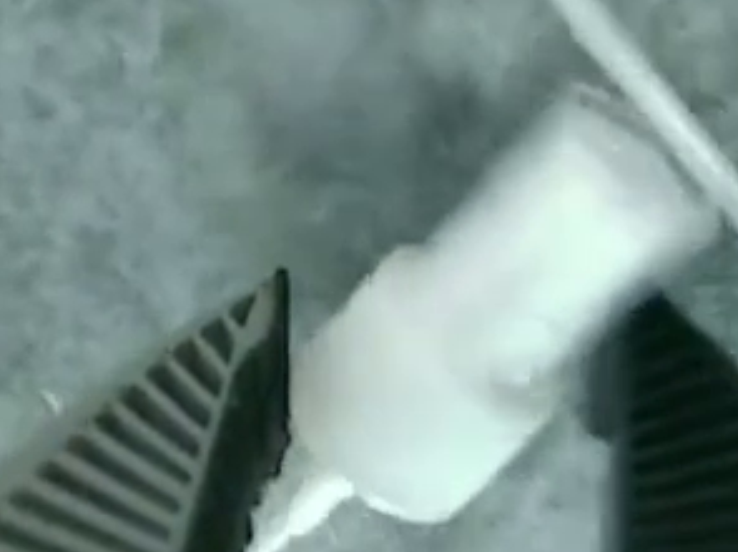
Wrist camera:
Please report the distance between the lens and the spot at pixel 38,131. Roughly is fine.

The spot at pixel 38,131 sits about 0.13 meters away.

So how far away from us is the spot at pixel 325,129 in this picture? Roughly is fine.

About 0.12 meters from the camera.

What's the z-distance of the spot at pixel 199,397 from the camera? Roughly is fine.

0.11 meters from the camera.

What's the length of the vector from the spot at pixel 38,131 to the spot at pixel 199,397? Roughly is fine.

They're about 0.04 meters apart.

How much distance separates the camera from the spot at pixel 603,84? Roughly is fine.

Approximately 0.12 meters.

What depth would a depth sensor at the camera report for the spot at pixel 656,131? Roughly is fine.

Around 0.12 meters.

